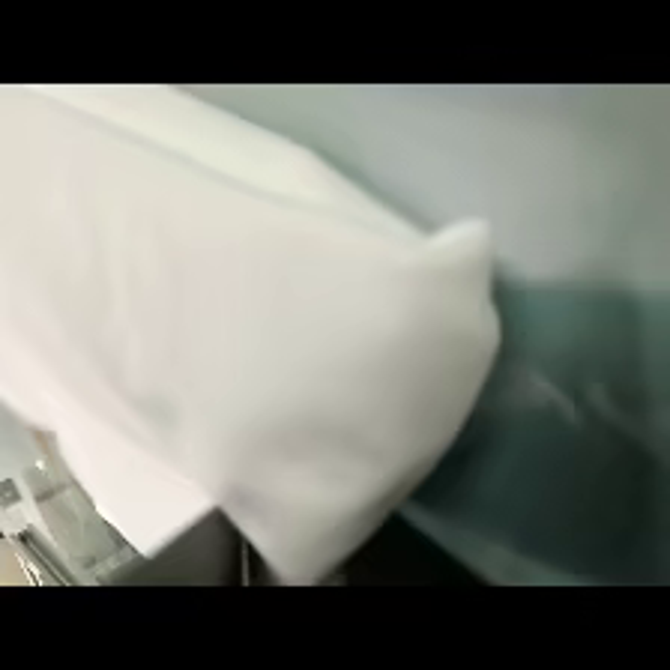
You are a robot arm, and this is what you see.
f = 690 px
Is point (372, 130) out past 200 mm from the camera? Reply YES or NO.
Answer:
NO
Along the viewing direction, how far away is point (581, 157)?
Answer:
93 mm
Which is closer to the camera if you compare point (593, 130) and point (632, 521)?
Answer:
point (593, 130)
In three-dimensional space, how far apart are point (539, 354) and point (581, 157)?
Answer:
31 mm
